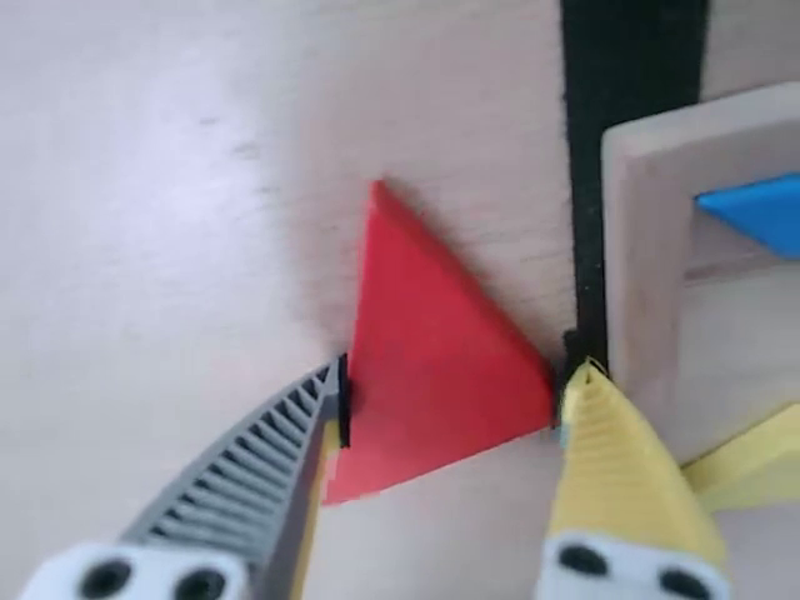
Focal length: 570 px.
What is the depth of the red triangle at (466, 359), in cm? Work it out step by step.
Actual size ≈ 4.3 cm
Edge pixels: (353, 342), (553, 372)
Size in pixels = √((553 − 353)² + (372 − 342)²) = 202 px
Depth = focal length × actual size ÷ size in pixels = 570 × 4.3 ÷ 202 = 12.1 cm
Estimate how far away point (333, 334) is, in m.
0.113
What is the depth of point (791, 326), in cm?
10.8
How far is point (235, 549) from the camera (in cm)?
7.7
